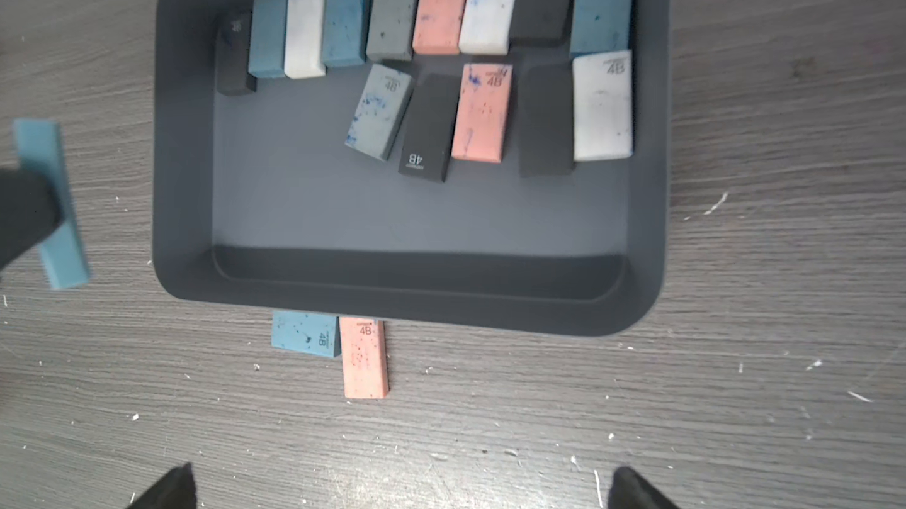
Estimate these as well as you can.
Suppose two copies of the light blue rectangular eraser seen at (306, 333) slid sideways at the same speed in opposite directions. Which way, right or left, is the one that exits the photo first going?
left

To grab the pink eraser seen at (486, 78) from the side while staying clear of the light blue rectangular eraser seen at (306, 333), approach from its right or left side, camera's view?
right

